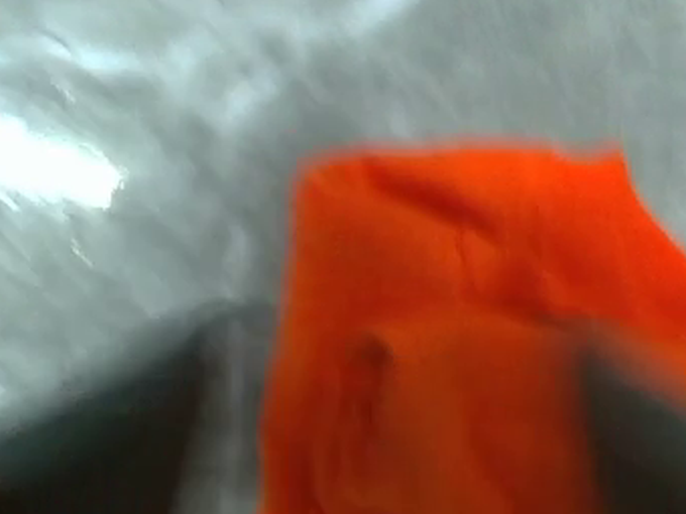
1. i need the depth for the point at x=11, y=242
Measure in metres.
0.173 m
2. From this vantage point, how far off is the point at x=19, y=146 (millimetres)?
173 mm
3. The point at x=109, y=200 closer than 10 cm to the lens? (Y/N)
N
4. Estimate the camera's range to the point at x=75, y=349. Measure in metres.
0.177 m
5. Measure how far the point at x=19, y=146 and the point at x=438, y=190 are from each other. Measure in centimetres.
9.0 cm
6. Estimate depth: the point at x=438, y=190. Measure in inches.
7.0 in
